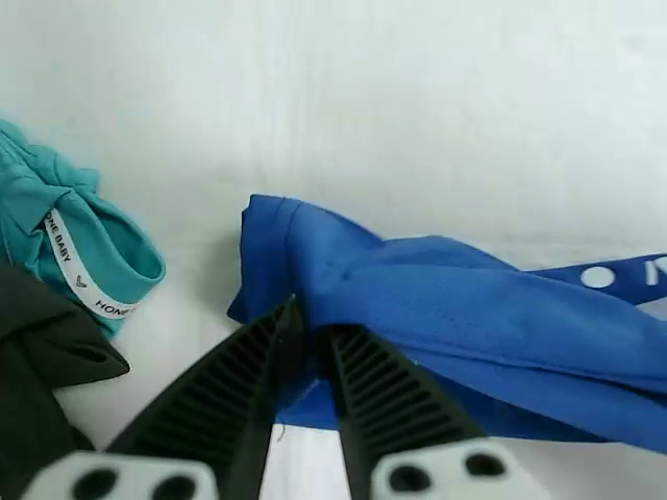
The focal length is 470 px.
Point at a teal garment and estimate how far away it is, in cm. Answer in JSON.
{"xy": [40, 182], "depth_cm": 19.1}
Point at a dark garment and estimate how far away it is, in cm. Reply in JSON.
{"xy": [54, 348], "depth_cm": 19.1}
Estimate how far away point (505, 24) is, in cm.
19.0
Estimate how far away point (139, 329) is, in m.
0.212
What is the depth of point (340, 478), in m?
0.212
